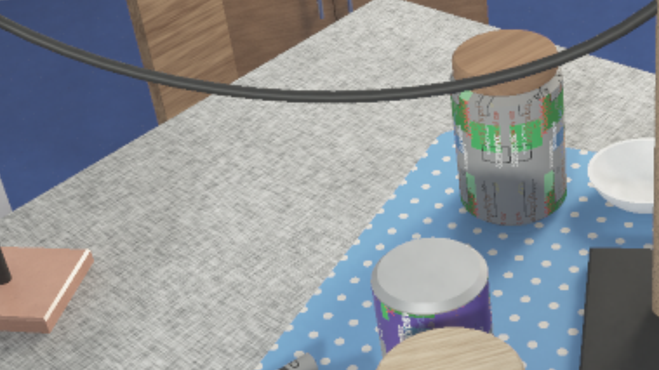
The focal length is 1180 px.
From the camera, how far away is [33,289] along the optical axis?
0.877m

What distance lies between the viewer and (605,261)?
811 mm

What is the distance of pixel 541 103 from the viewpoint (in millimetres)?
822

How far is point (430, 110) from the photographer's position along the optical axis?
1.036 metres

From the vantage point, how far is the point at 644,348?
0.738 m
